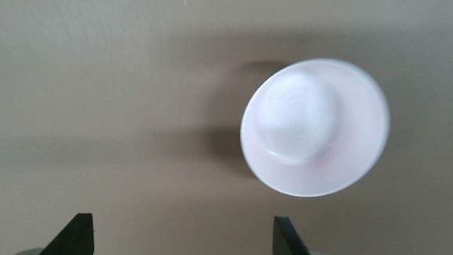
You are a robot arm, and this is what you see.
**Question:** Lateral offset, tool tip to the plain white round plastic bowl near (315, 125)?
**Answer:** 11.6 cm to the right.

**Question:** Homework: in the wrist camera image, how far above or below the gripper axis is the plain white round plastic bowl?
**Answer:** 4.3 cm up.

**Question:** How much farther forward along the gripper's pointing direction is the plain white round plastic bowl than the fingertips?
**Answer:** 12.9 cm.

